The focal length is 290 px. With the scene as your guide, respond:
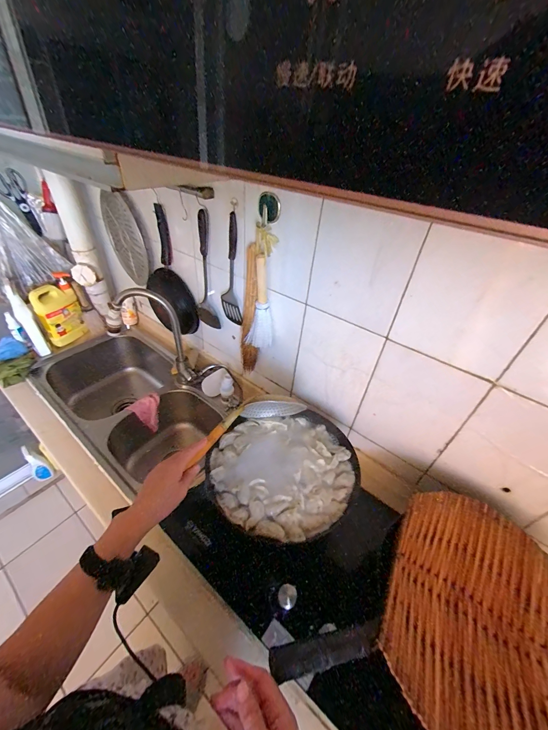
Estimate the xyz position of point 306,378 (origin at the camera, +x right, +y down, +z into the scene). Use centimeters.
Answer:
(9.1, 3.6, 81.7)

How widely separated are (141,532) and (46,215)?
1.141m

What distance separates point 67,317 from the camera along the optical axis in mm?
1087

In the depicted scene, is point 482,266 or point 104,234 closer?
point 482,266

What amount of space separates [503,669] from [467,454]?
0.331 metres

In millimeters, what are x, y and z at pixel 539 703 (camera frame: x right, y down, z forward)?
(367, 468, 405)

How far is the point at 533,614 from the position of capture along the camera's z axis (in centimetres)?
48.6

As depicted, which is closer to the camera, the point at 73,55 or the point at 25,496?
the point at 73,55

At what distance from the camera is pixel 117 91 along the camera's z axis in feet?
3.446

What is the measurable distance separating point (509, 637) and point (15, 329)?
4.956 feet

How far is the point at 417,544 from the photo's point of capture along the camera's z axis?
1.795ft

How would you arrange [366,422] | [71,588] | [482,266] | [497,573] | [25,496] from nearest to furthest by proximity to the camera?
[71,588] → [482,266] → [497,573] → [366,422] → [25,496]

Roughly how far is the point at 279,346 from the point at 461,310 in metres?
0.451

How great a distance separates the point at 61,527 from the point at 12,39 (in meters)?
1.789

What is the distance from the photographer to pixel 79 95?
1.043 metres

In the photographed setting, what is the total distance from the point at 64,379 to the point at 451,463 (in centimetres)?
129.4

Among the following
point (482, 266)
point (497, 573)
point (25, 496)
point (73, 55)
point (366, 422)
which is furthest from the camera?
point (25, 496)

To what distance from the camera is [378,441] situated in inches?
30.29

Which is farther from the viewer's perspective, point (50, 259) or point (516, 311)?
point (50, 259)

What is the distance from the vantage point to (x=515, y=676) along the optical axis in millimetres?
428

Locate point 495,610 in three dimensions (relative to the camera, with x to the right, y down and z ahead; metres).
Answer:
(0.374, 0.413, 0.493)

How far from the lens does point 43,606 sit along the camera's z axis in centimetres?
35.3

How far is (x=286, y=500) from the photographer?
23.47 inches
